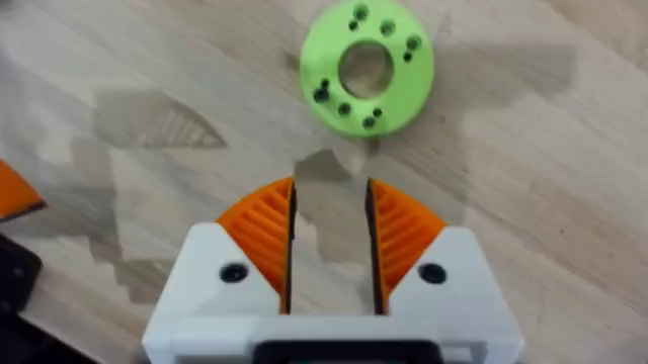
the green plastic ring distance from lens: 24cm.
